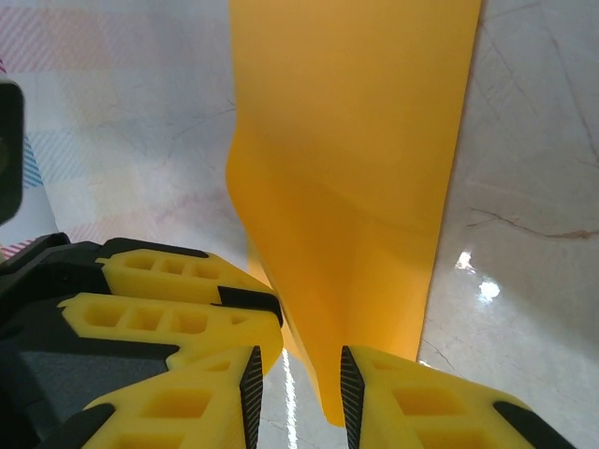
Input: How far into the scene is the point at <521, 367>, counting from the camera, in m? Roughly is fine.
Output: The depth is 0.10 m.
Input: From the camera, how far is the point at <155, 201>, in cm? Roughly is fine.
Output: Around 25 cm.
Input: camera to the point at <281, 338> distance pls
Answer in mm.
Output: 121 mm.
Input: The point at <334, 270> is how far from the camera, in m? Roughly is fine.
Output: It's about 0.14 m away.
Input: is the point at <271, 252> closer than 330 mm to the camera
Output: Yes.
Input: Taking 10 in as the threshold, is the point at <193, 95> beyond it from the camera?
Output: No.
